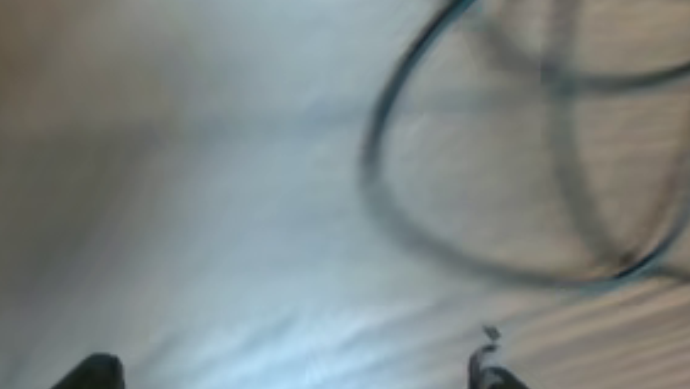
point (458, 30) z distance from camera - 32.2 centimetres.
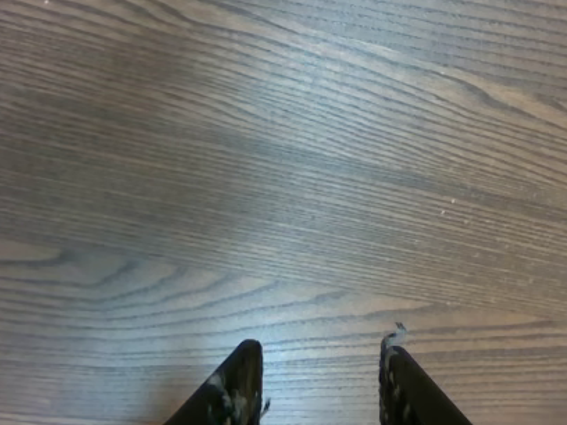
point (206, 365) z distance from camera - 32.3 centimetres.
